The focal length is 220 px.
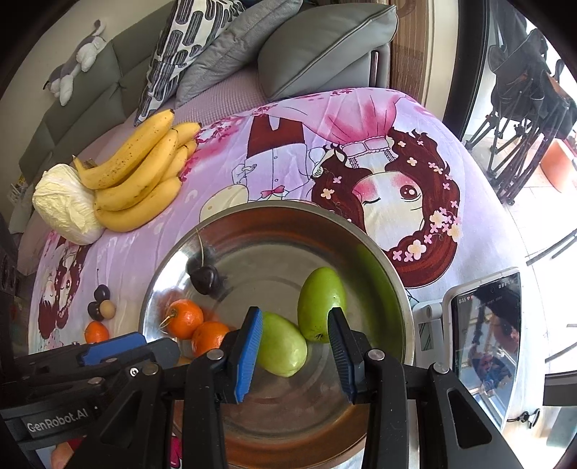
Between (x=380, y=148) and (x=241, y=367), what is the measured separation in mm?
264

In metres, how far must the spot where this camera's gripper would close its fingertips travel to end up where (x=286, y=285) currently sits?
0.067

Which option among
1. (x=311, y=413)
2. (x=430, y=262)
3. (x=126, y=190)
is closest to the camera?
(x=311, y=413)

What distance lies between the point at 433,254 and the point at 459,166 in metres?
0.135

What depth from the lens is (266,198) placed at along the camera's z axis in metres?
0.232

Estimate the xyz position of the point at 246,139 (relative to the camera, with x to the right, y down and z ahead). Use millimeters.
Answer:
(-70, -173, 295)

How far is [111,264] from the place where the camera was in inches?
10.07

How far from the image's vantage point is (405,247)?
0.587 ft

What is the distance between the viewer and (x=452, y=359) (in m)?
0.099

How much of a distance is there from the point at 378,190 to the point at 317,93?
26.2cm

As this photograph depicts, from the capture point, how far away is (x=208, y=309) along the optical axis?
0.655ft

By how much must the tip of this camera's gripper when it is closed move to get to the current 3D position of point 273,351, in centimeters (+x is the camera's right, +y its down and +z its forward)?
(-1.4, 3.0, 1.2)

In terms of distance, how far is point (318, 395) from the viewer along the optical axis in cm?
15.2

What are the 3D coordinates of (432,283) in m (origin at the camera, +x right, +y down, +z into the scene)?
(0.122, 0.025, 0.165)

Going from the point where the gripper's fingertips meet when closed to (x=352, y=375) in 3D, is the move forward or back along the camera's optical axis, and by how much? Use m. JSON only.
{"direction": "back", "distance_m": 0.057}

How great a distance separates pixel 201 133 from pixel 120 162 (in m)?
0.176

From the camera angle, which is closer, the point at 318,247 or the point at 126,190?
the point at 318,247

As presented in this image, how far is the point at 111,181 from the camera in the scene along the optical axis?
0.225m

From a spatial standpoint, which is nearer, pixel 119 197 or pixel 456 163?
pixel 456 163

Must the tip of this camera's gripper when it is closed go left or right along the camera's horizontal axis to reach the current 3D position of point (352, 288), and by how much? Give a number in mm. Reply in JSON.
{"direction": "right", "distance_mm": 49}

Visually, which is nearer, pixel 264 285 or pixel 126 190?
pixel 264 285

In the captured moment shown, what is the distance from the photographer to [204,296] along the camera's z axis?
20.5 centimetres

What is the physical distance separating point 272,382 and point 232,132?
1.153ft

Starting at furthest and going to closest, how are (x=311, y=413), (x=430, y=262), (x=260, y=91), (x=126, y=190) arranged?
(x=260, y=91) → (x=126, y=190) → (x=430, y=262) → (x=311, y=413)

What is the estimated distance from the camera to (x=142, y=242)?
0.256 meters

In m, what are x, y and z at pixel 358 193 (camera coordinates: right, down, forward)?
(0.066, -0.062, 0.209)

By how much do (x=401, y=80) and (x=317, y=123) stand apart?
0.392 m
